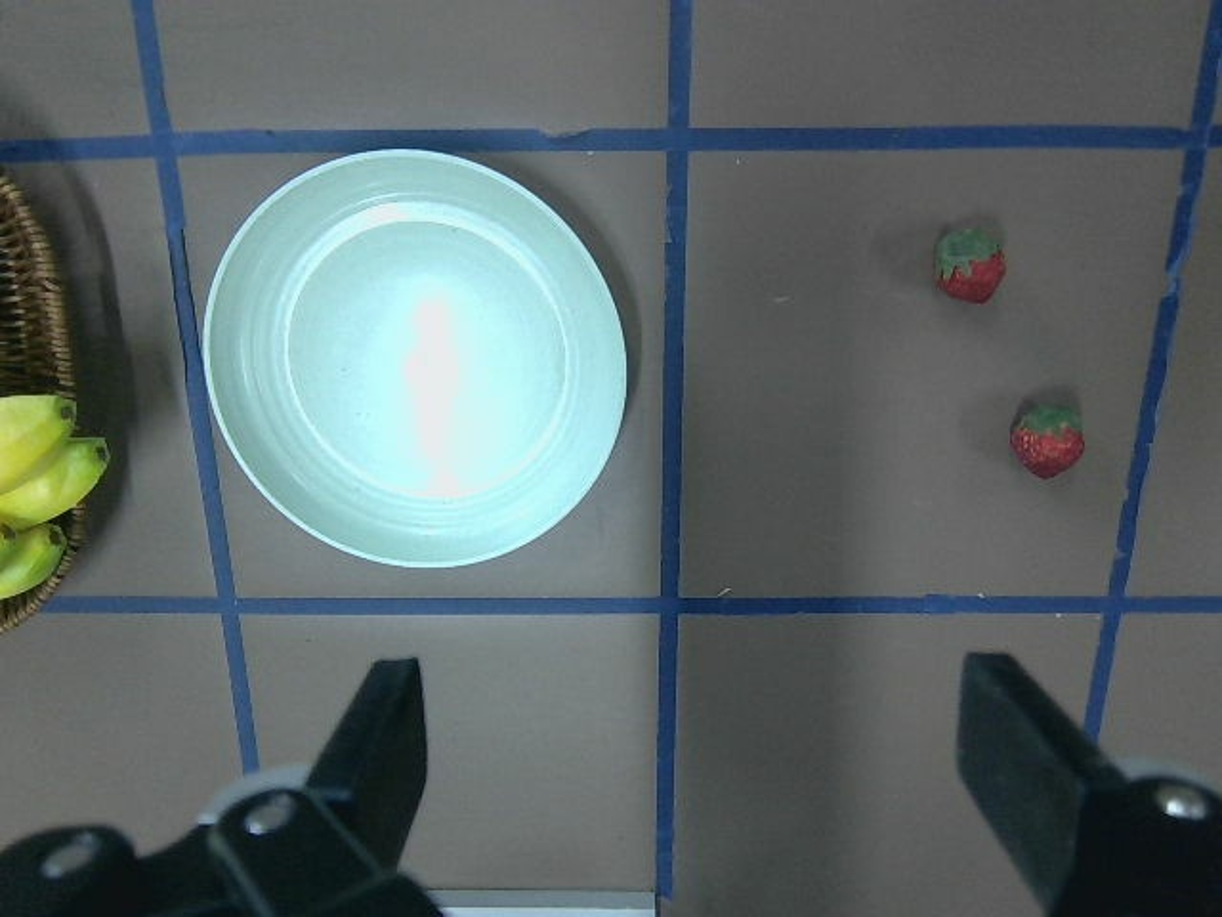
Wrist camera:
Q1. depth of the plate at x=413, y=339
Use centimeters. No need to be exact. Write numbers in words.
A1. forty-three centimetres

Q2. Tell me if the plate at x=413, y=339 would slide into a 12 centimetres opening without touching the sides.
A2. no

